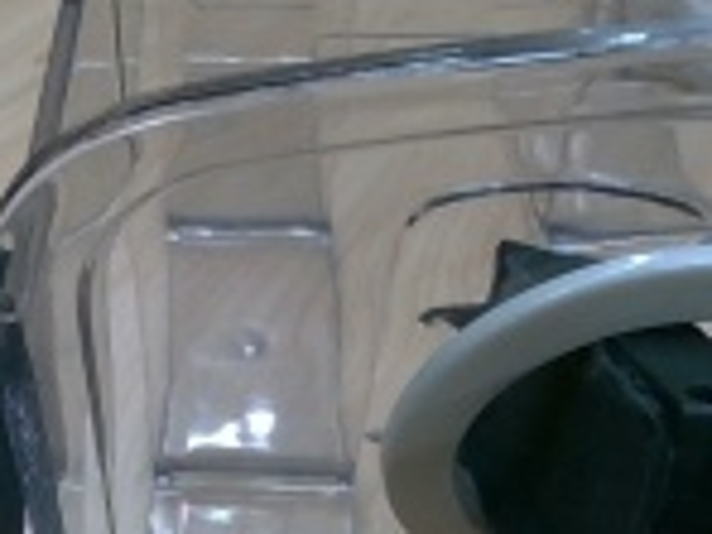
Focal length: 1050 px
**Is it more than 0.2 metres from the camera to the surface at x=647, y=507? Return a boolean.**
false

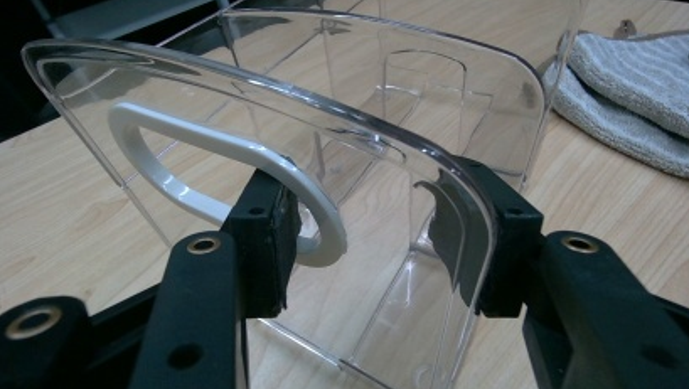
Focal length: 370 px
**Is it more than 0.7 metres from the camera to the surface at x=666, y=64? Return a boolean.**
false

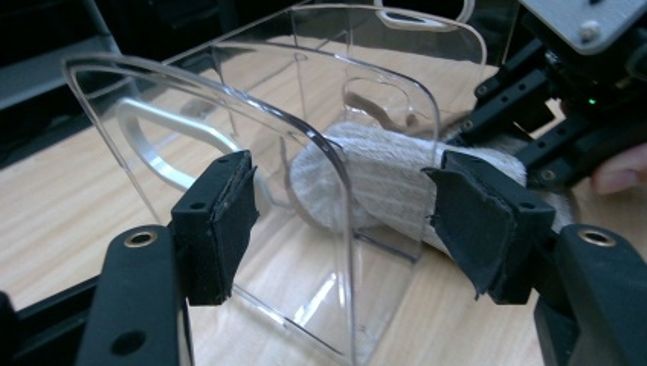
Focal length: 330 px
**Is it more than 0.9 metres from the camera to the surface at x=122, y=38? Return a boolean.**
true

